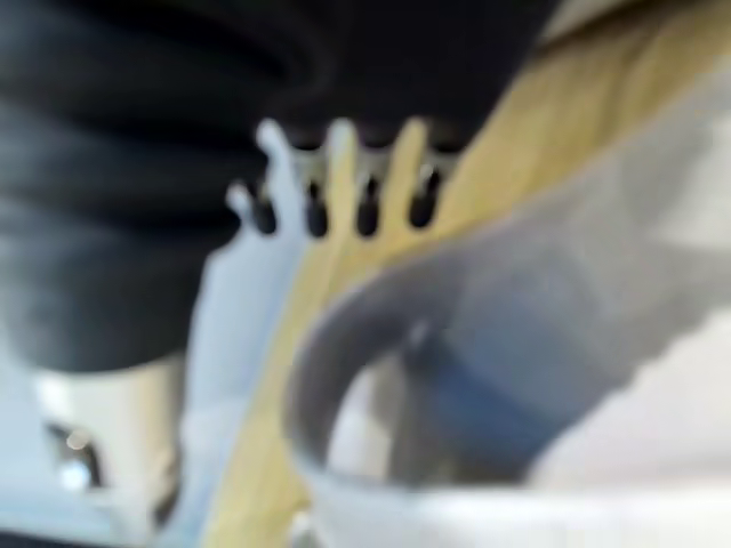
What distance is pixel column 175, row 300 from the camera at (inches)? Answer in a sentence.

Looking through the camera, pixel column 175, row 300 is about 3.7 in away.

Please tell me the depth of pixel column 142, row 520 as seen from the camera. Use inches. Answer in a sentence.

By my estimate, pixel column 142, row 520 is 5.2 in from the camera.

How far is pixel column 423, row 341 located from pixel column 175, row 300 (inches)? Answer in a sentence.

A string stretched from pixel column 423, row 341 to pixel column 175, row 300 would measure 4.3 in.

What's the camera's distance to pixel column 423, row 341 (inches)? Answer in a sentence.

The distance from the camera to pixel column 423, row 341 is 6.6 in.

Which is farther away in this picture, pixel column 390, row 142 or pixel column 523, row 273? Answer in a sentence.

Of the two, pixel column 390, row 142 and pixel column 523, row 273, the farther is pixel column 523, row 273.

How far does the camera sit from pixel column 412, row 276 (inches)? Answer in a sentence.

Seen from the camera, pixel column 412, row 276 lies at a depth of 6.1 in.

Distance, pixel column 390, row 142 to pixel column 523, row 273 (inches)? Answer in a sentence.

The distance separating pixel column 390, row 142 and pixel column 523, row 273 is roughly 3.9 in.

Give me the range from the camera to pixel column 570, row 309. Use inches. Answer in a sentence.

Seen from the camera, pixel column 570, row 309 lies at a depth of 6.0 in.

